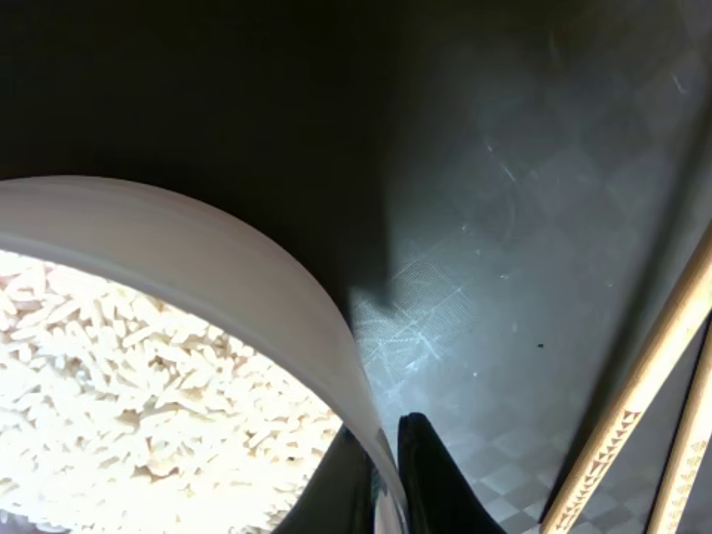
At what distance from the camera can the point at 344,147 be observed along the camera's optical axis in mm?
90

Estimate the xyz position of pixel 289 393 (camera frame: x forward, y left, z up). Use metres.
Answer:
(0.112, 0.015, -0.029)

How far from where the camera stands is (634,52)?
0.083 m

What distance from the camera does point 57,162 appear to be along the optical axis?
0.290ft

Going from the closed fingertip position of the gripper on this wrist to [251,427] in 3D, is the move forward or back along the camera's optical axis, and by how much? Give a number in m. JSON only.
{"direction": "forward", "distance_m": 0.020}

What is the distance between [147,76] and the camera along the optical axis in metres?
0.082

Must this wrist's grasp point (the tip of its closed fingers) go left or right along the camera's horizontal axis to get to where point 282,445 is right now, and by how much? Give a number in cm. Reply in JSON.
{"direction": "left", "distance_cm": 2.2}

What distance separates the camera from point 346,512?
2.43 inches

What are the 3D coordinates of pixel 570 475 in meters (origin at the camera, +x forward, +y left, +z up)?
(0.143, -0.065, -0.064)

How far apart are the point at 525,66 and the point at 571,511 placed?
13.5 centimetres

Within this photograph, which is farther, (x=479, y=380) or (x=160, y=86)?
(x=479, y=380)

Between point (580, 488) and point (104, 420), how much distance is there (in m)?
0.131

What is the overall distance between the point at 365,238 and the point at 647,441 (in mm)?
113

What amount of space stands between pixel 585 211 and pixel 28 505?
5.87 inches

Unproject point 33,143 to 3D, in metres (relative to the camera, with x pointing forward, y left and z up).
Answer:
(0.087, 0.056, 0.022)

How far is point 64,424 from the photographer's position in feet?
0.370

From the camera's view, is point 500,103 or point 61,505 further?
point 61,505

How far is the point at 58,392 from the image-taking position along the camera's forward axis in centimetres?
10.9

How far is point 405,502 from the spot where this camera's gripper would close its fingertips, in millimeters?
32

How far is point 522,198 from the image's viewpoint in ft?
0.319

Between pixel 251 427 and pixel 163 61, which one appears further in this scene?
pixel 251 427

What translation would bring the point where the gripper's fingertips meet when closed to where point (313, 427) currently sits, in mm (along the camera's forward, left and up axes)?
(21, 14, -5)

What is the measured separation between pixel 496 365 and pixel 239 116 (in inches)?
3.31

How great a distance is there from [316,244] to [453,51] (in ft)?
0.146

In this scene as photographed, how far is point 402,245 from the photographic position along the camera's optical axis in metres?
0.101
